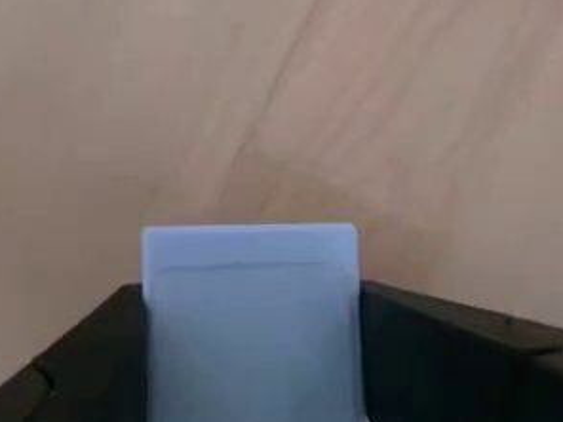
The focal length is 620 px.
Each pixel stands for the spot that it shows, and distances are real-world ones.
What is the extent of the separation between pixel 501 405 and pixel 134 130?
9.1 cm

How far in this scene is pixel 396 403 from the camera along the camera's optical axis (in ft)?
0.29

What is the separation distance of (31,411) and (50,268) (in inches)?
2.93

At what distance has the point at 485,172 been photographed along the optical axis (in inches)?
5.23

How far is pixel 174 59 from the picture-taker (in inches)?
5.14

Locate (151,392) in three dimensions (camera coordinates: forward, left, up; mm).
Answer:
(91, 20, -27)

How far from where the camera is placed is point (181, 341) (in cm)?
9.3

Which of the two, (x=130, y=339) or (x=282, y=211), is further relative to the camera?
(x=282, y=211)

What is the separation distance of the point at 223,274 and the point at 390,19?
6.9 cm

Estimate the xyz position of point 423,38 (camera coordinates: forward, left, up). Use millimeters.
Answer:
(133, -29, 36)

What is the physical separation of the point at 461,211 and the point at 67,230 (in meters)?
0.08

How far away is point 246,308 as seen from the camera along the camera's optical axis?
9.6 cm

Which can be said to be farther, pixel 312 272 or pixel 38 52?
pixel 38 52

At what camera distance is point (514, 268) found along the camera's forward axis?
133 mm

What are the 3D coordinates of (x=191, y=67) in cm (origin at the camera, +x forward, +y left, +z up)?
(13.1, 1.9, 3.1)

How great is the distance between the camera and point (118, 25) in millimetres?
130

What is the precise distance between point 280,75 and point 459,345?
2.91 inches

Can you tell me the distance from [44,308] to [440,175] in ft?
0.29

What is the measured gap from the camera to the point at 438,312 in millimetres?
86

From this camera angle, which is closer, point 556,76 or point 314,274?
point 314,274

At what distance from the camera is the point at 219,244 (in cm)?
9.7
